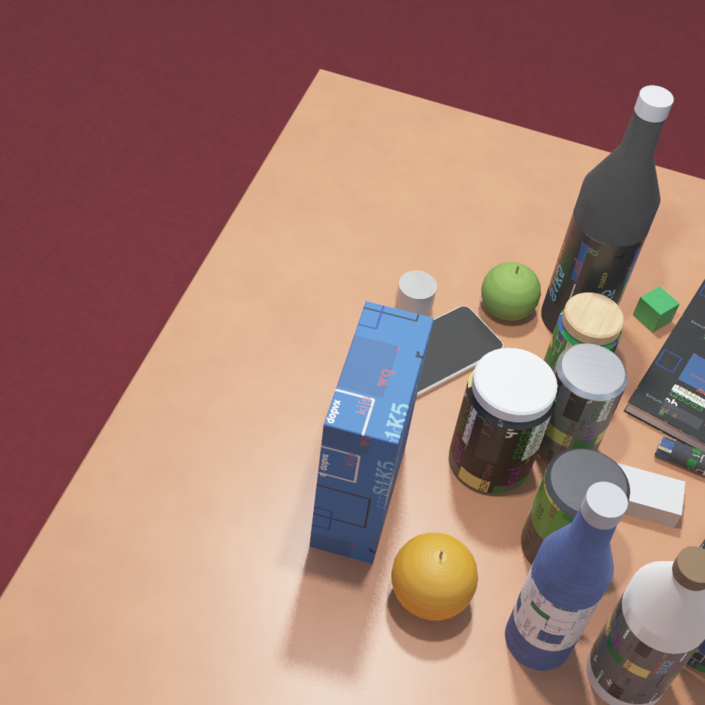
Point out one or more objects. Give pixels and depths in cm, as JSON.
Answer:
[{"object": "cube", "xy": [656, 309], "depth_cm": 121.9}, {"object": "block", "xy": [654, 496], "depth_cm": 107.6}]

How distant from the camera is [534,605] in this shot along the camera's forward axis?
917mm

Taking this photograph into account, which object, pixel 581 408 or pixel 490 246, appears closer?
pixel 581 408

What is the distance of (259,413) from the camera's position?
1126 mm

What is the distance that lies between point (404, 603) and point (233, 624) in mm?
148

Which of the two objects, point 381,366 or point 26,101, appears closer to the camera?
point 381,366

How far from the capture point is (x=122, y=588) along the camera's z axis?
99.6cm

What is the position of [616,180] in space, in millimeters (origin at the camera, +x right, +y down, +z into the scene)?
(246, -160, 1062)

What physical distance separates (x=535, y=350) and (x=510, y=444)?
0.213 m

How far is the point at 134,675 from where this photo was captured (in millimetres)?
947

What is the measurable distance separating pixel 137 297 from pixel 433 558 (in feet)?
4.564

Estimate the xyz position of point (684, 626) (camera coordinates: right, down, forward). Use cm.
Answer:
(24.9, 20.5, 85.6)

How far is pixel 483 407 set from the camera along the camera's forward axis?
39.58 inches

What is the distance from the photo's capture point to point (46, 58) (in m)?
2.668

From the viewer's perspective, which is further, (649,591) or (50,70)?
(50,70)

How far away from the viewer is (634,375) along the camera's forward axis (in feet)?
3.932

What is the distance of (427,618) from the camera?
3.204 ft

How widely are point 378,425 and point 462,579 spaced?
167 mm
